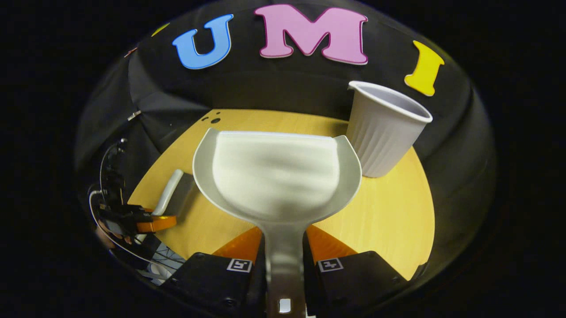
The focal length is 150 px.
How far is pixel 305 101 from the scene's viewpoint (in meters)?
0.519

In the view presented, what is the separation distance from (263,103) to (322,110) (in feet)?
0.844

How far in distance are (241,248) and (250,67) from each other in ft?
1.922

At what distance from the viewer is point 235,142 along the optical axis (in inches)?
7.39

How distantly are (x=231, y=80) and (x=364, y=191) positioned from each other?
0.672m

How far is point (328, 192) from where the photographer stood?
6.29 inches

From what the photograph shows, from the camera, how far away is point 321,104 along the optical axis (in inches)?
20.06

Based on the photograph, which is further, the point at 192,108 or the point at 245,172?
the point at 192,108

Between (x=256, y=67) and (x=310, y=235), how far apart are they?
573 mm

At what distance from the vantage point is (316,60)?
13.35 inches

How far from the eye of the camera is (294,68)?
386 millimetres

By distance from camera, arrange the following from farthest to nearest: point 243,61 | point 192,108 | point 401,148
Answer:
point 192,108, point 243,61, point 401,148

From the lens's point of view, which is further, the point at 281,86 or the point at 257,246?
the point at 281,86

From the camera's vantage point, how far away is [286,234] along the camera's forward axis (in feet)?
0.344

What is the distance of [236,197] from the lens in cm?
15.4

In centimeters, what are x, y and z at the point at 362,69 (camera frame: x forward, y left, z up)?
(31.5, -26.4, 35.3)

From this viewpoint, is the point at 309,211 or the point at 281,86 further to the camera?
the point at 281,86

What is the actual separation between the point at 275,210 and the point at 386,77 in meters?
0.558

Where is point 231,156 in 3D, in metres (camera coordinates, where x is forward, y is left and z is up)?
(0.180, 0.071, 0.009)

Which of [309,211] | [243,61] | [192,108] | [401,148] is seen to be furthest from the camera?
[192,108]

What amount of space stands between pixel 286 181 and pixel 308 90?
454 mm

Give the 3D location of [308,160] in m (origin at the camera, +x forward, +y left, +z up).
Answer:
(0.180, -0.032, 0.004)

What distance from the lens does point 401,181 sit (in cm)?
33.8
